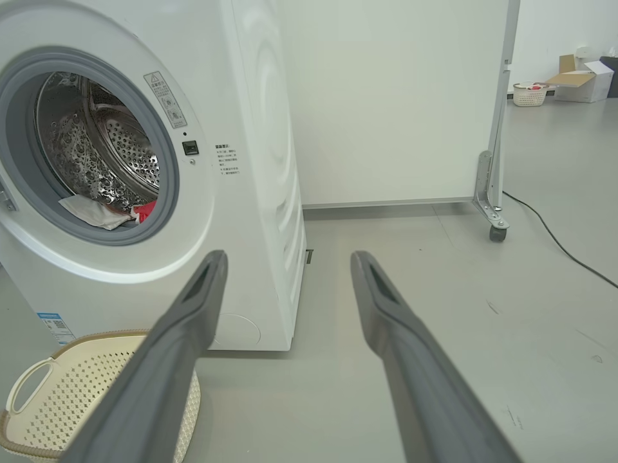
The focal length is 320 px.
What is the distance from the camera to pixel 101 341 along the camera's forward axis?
0.543m

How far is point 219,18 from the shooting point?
0.372 metres

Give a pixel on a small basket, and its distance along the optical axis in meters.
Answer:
(529, 96), 2.532 meters

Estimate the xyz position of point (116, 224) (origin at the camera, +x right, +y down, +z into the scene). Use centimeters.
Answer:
(-36.7, -1.6, 56.8)

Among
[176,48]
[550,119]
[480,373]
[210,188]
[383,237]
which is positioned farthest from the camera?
[550,119]

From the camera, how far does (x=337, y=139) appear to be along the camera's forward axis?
0.997 m

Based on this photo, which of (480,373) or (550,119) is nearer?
(480,373)

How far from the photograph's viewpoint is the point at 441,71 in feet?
2.923

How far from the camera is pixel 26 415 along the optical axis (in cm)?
42.1

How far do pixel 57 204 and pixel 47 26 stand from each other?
29.5cm

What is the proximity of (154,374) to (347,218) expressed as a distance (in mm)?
1140

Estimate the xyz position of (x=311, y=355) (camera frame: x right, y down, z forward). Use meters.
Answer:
(0.005, 0.257, 0.641)

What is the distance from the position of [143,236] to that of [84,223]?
0.426ft

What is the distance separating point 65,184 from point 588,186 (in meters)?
1.608

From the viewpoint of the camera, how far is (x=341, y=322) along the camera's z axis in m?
0.720

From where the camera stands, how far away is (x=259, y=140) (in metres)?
0.483

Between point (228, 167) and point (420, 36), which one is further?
point (420, 36)

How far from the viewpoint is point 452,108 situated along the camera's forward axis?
94.0 cm
